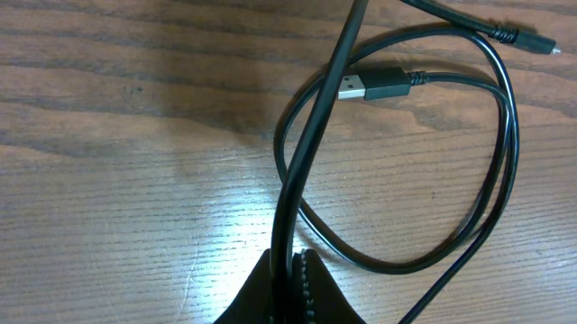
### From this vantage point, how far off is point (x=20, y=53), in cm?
~11.4 centimeters

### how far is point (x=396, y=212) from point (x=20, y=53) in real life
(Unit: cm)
~18.6 centimeters

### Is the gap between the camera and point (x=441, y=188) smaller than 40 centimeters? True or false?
true

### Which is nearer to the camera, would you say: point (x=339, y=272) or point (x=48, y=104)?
point (x=48, y=104)

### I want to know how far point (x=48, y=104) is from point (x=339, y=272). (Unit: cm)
~16.1 centimeters

